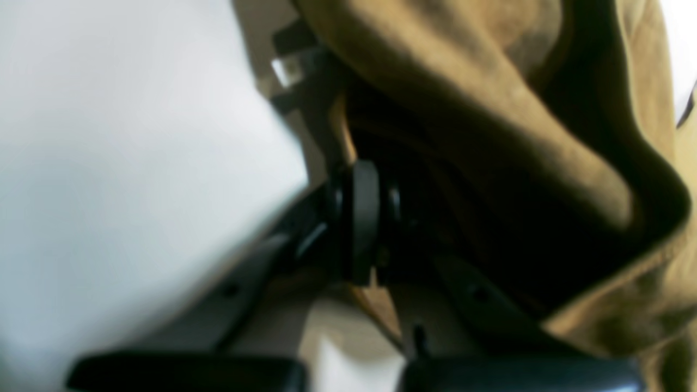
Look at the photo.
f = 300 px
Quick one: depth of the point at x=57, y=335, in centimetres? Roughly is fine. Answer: 9 centimetres.
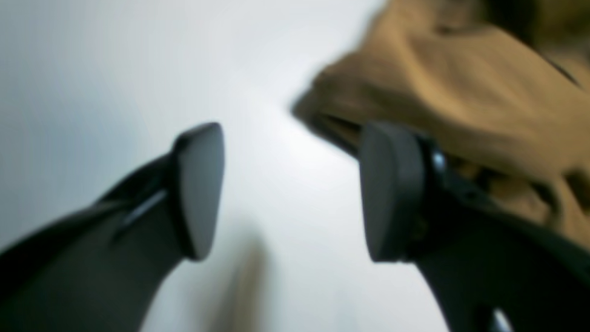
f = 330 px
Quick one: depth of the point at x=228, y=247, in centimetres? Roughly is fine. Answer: 17 centimetres.
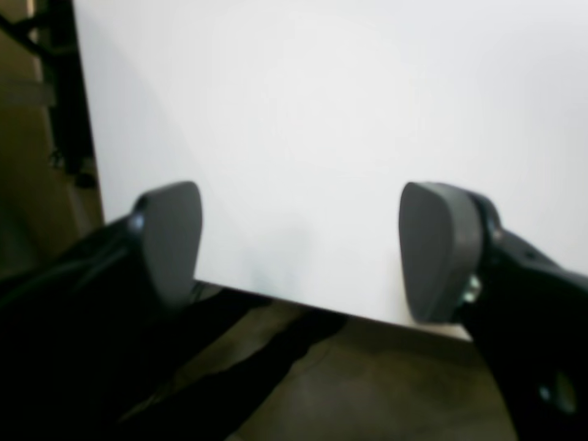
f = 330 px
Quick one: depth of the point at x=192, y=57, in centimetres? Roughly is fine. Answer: 22 centimetres.
